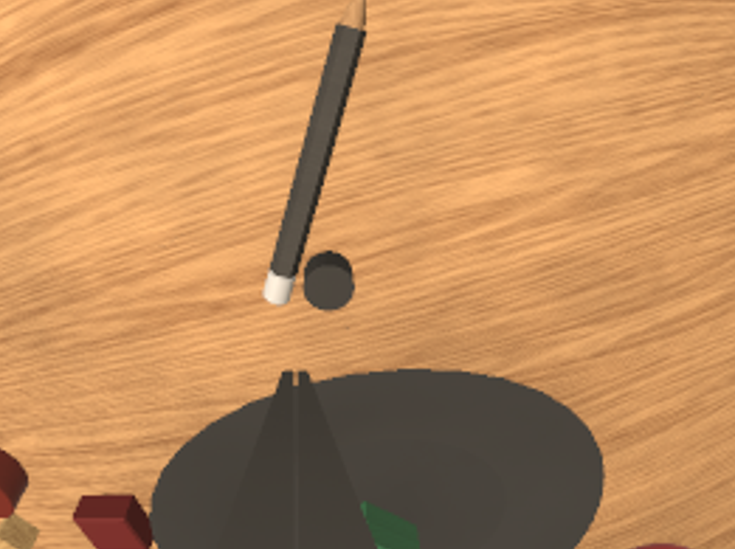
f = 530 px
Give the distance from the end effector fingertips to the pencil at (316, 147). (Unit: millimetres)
75
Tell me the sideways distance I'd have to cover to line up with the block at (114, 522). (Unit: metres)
0.091 to the left
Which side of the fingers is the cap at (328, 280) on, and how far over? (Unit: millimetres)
11 to the right
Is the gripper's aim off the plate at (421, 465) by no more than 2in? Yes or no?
No
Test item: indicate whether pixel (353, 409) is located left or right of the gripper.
right
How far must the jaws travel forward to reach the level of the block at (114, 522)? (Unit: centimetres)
5.0
